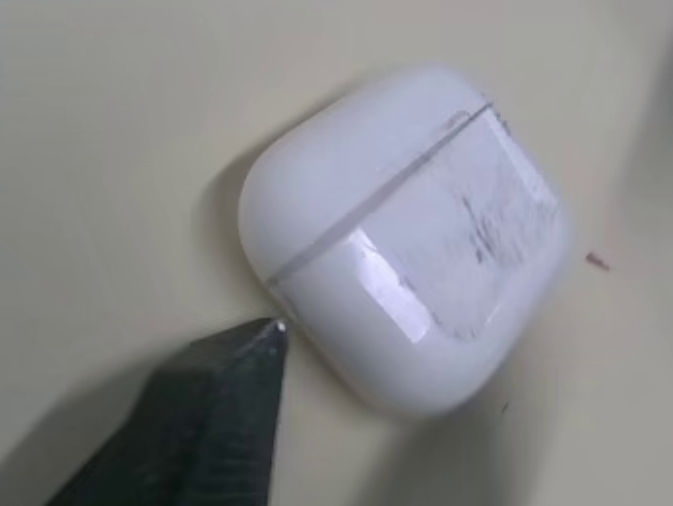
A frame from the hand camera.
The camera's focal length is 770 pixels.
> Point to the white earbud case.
(404,235)
